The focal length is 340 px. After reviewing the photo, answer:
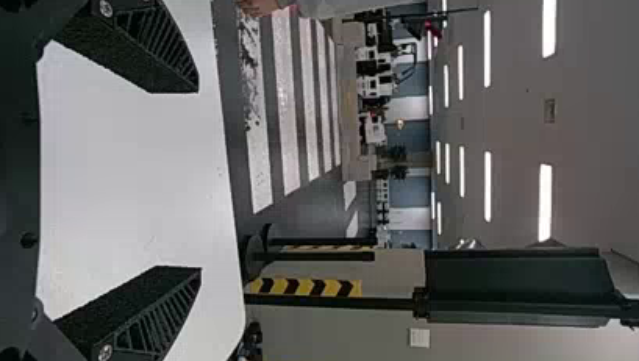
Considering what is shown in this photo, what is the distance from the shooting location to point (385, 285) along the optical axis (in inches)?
91.95

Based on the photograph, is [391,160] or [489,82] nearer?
[489,82]

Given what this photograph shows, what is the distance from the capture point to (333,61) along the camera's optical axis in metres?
6.004

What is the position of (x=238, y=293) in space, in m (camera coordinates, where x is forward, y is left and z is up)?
(0.648, 0.154, -0.214)

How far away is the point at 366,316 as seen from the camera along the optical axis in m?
2.303

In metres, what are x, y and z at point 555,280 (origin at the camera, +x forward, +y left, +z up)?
(1.384, -0.978, -0.415)

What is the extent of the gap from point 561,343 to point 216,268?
7.746ft

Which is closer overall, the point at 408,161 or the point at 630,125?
the point at 630,125

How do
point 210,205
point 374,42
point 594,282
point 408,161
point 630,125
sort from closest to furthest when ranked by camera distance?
point 210,205
point 594,282
point 630,125
point 374,42
point 408,161

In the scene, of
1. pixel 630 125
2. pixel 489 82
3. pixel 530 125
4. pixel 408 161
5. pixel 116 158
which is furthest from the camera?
pixel 408 161

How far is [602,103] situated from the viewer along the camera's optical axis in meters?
2.669

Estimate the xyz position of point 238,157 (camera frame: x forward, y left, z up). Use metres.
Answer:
(2.313, 0.551, 0.160)

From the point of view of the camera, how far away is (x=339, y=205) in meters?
6.314

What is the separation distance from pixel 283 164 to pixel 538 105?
9.912 ft

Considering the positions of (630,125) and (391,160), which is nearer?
(630,125)

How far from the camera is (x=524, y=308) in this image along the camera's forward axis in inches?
52.01

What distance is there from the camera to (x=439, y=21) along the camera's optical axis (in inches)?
226.51

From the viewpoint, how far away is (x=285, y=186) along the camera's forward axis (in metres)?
3.249

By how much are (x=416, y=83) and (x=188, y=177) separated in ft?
42.636

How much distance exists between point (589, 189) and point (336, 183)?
373.4 cm

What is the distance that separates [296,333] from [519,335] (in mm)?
1457

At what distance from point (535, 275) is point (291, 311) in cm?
159.8

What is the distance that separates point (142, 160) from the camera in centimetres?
41.7
